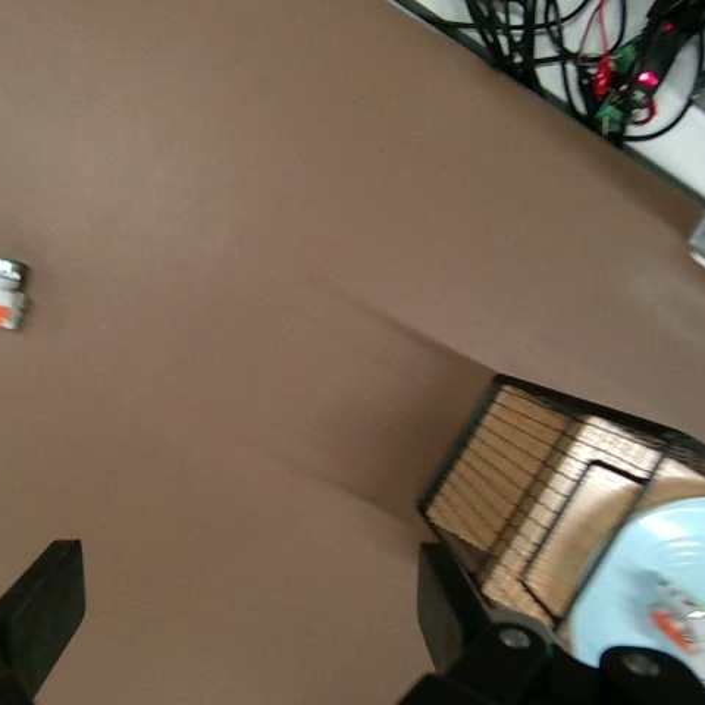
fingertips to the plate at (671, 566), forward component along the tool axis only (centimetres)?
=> Around 23.8 centimetres
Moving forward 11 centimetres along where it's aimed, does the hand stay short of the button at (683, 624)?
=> Yes
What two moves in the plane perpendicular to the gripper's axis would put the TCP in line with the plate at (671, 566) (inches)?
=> Right: 11.4 inches / down: 4.3 inches
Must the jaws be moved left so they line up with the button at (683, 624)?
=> No
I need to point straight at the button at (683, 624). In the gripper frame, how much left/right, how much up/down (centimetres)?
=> Right: 28.2 centimetres / down: 14.0 centimetres
